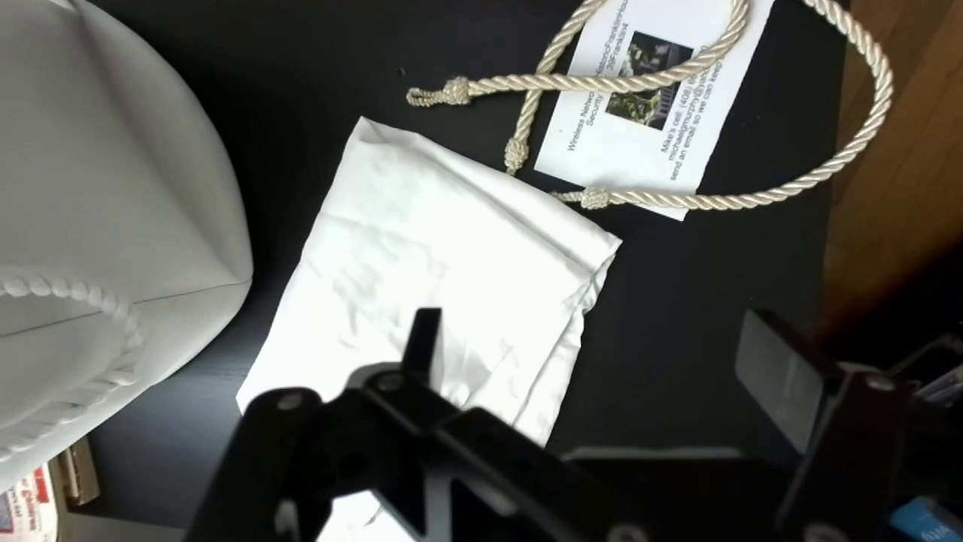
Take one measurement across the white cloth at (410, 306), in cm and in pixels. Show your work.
Physical size ≈ 25.2 cm
Endpoints: (302, 259), (569, 376)
Size in pixels = √((569 - 302)² + (376 - 259)²) = 292 px
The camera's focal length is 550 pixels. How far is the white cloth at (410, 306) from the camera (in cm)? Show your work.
Distance = focal length × physical size / size in pixels = 550 × 25.2 / 292 = 47.5 cm
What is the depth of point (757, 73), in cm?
42.3
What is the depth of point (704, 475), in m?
0.092
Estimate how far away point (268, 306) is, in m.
0.523
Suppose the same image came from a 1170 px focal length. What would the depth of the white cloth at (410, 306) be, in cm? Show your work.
Distance = focal length × physical size / size in pixels = 1170 × 25.2 / 292 = 101.0 cm
